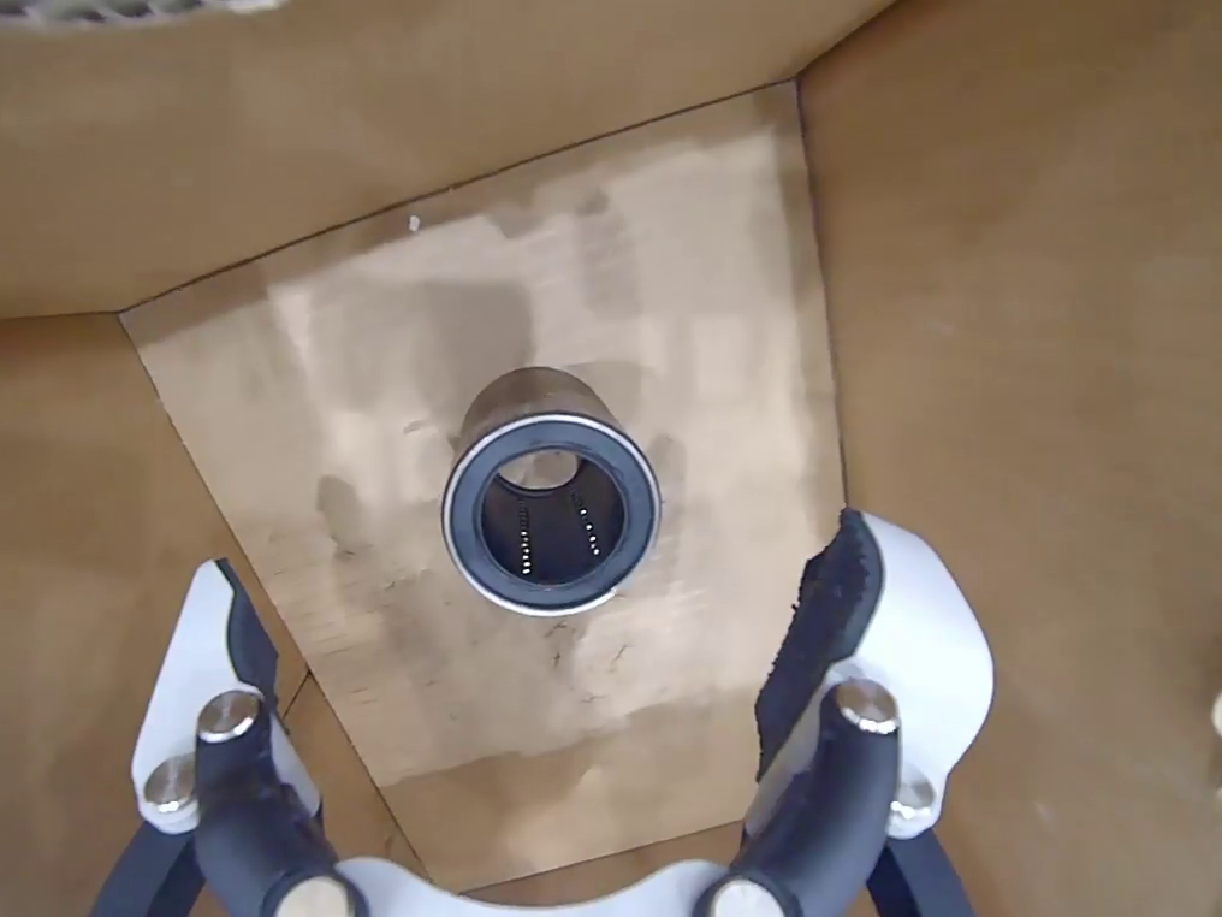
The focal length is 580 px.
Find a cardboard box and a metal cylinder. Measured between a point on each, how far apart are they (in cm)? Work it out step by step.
Cardboard box: at (1027, 222), depth: about 10.1 cm
Metal cylinder: at (541, 552), depth: about 15.1 cm
Gap across the image: about 11.4 cm
Depth gap = 15.1 - 10.1 = 5.0 cm
Straight-line distance = sqrt(gap across the image^2 + depth gap^2) = sqrt(11.4^2 + 5.0^2) = 12.4 cm
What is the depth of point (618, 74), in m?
0.110
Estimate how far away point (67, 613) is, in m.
0.129
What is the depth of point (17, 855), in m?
0.102
